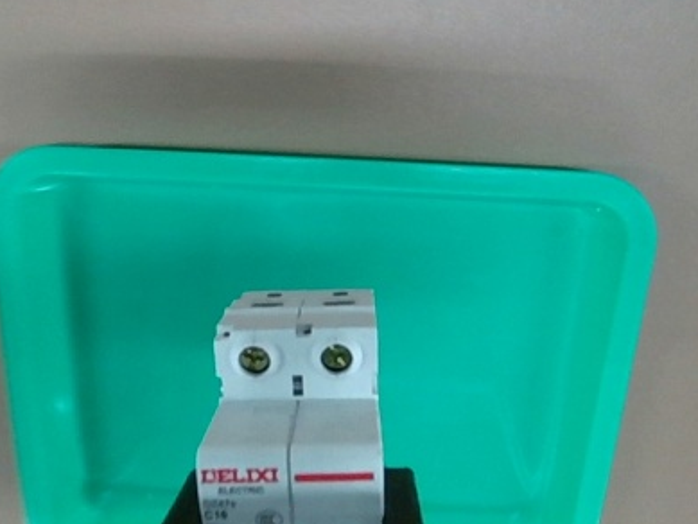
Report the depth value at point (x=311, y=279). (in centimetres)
38.1 centimetres or so.
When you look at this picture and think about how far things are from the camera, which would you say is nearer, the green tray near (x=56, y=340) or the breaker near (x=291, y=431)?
The breaker is closer to the camera.
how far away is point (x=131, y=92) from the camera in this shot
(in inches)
It's about 13.7 inches away.
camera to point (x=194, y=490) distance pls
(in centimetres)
I'd estimate 14.7 centimetres.
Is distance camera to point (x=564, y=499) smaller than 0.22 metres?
No.
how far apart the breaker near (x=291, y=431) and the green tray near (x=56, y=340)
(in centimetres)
It comes to 28.5 centimetres.
